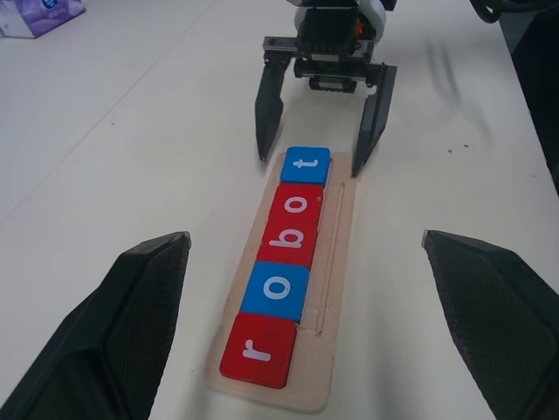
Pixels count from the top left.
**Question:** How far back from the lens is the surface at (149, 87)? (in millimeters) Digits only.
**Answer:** 378

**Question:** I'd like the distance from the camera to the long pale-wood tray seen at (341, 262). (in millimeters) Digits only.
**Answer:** 191

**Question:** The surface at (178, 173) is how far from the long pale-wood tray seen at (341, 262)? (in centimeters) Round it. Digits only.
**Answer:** 15

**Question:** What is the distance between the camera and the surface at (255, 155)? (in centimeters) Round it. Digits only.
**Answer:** 27

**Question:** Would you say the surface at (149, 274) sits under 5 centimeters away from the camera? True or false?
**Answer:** False.

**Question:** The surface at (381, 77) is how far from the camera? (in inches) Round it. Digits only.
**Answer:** 9

